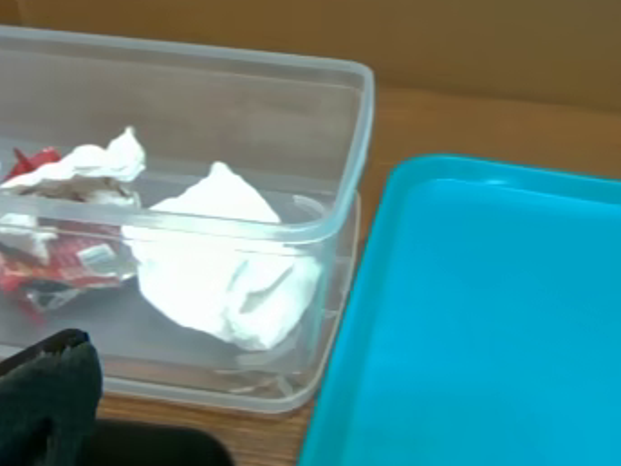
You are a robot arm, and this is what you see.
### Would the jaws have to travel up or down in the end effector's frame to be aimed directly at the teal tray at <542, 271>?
Down.

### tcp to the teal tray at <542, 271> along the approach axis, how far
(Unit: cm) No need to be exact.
23 centimetres.

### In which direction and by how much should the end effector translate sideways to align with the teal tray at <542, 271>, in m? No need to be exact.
Right 0.10 metres.

